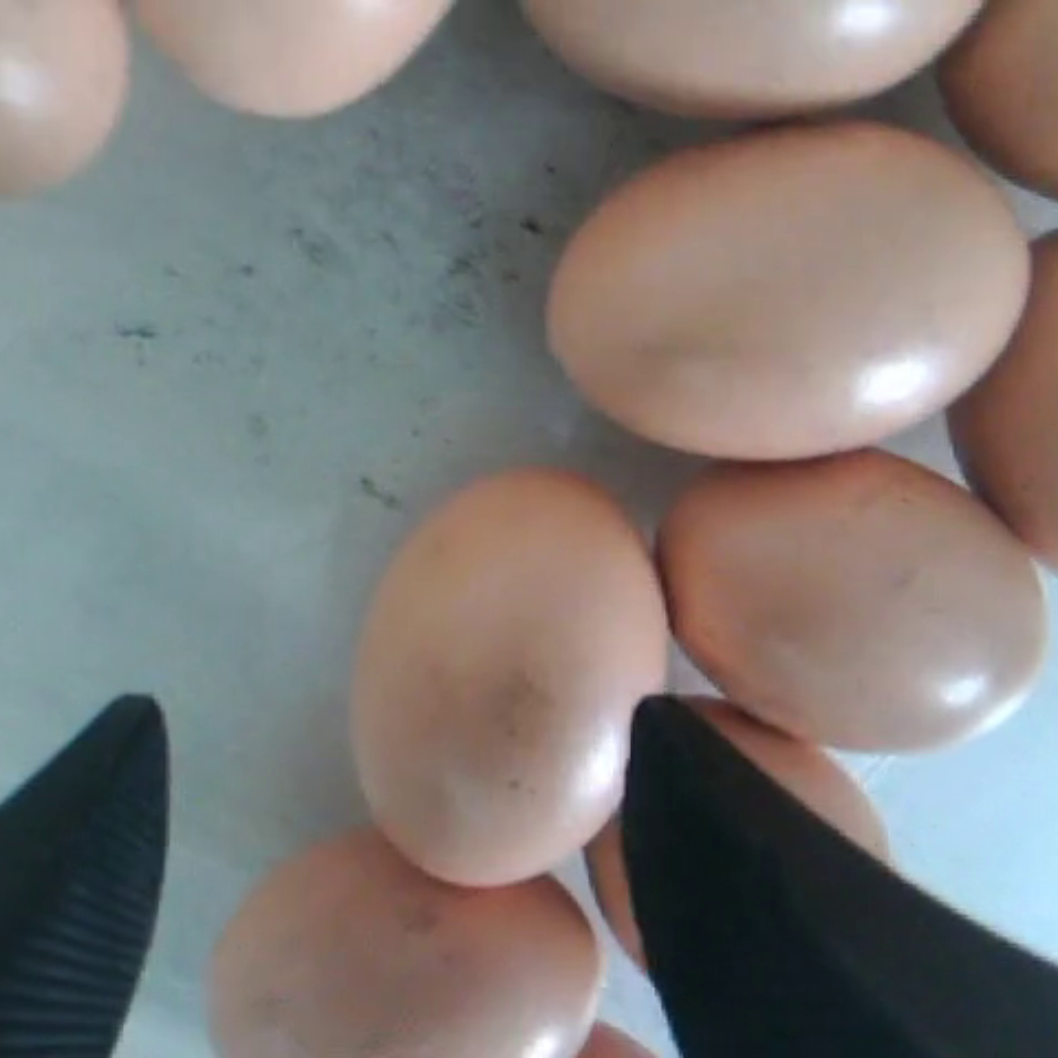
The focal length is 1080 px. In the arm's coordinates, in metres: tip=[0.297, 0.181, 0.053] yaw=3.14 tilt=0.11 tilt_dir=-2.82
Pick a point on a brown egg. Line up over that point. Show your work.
Brown egg: at (512, 651)
Going straight down, the gripper lands at: (395, 702)
Error right in the picture ~ 0.015 m
Error up in the picture ~ 0.006 m
Picture right, in the arm's axes = (cos(yaw), sin(yaw)) = (cos(3.14), sin(3.14)) = (-1.000, 0.002)
Picture up, in the arm's axes = (-sin(yaw), cos(yaw)) = (-0.002, -1.000)
Move = error right * picture right + error up * picture up = 0.015 * (-1.000, 0.002) + 0.006 * (-0.002, -1.000) = (-0.015, -0.006) m
New position = tip + move = (0.297, 0.181) + (-0.015, -0.006) = (0.282, 0.175) m
Length of the move = sqrt((-0.015)**2 + (-0.006)**2) = 0.016 m
Lined up already (within 0.02 m)? 0.016 < 0.02, so yes
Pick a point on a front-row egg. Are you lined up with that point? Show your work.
Front-row egg: at (1037, 430)
Going straight down, the gripper lands at: (395, 702)
Error right in the picture ~ 0.089 m
Error up in the picture ~ 0.030 m
Picture right, in the arm's axes = (cos(yaw), sin(yaw)) = (cos(3.14), sin(3.14)) = (-1.000, 0.002)
Picture up, in the arm's axes = (-sin(yaw), cos(yaw)) = (-0.002, -1.000)
Move = error right * picture right + error up * picture up = 0.089 * (-1.000, 0.002) + 0.030 * (-0.002, -1.000) = (-0.089, -0.030) m
New position = tip + move = (0.297, 0.181) + (-0.089, -0.030) = (0.208, 0.151) m
Length of the move = sqrt((-0.089)**2 + (-0.030)**2) = 0.094 m
Lined up (within 0.02 m)? 0.094 >= 0.02, so no
